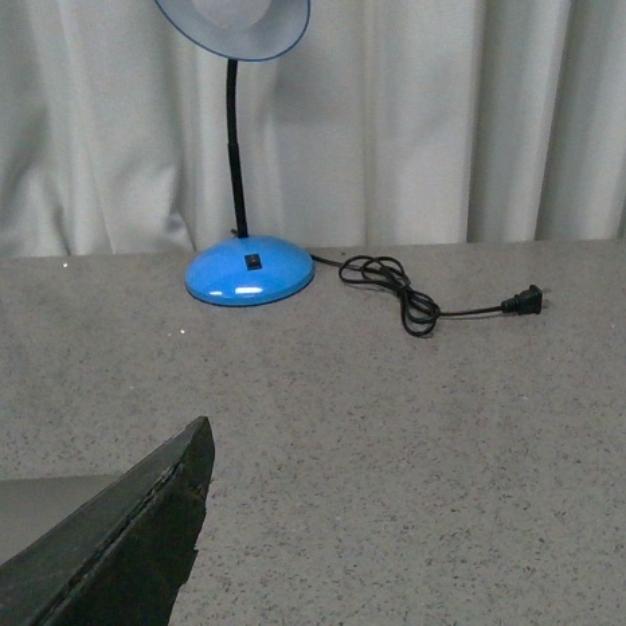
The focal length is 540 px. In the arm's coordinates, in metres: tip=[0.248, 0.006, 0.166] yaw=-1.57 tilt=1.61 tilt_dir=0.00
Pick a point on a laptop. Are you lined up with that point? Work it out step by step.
Laptop: at (3, 520)
Where the gripper would land if it went straight down: below the picture
Error right in the picture ≈ -0.234 m
Error up in the picture ≈ 0.140 m
Picture right, in the arm's axes = (cos(yaw), sin(yaw)) = (cos(-1.57), sin(-1.57)) = (0.001, -1.000)
Picture up, in the arm's axes = (-sin(yaw), cos(yaw)) = (1.000, 0.001)
Move = error right × picture right + error up × picture up = -0.234 × (0.001, -1.000) + 0.140 × (1.000, 0.001) = (0.140, 0.234) m
Goal = tip + move = (0.248, 0.006) + (0.140, 0.234) = (0.388, 0.240) m
Length of the move = √(0.140² + 0.234²) = 0.273 m
Lined up (within 0.02 m)? 0.273 ≥ 0.02, so no
